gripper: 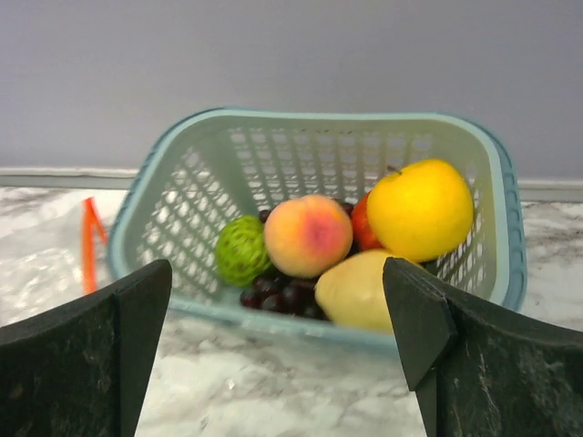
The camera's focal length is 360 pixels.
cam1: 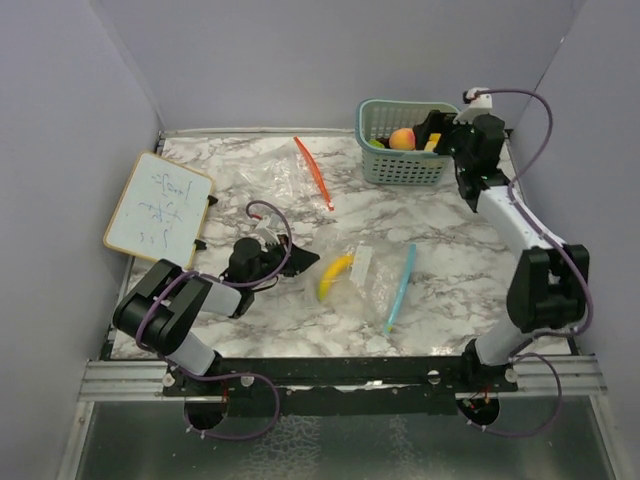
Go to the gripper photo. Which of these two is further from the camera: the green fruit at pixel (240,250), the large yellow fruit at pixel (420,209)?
The green fruit
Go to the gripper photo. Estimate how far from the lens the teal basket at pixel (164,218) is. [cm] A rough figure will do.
Approximately 33 cm
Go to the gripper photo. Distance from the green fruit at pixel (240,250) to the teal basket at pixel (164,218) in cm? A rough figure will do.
Approximately 8 cm
